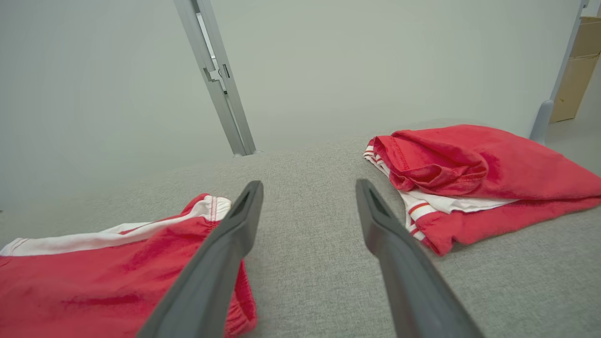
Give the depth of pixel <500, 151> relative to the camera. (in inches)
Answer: 9.0 inches.
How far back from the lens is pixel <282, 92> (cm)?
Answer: 65.7 centimeters.
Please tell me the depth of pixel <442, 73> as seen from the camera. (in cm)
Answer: 65.1 centimeters.
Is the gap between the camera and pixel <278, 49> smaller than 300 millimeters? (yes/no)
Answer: No.
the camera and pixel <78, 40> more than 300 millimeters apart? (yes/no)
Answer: Yes.
